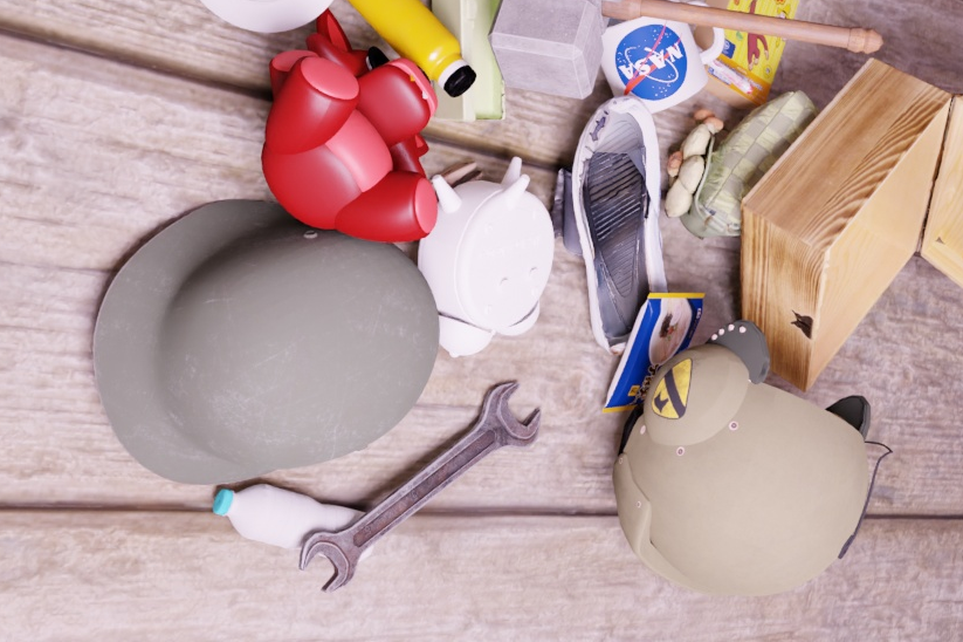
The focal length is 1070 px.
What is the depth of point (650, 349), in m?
1.07
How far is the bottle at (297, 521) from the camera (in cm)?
88.4
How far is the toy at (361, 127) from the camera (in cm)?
83.0
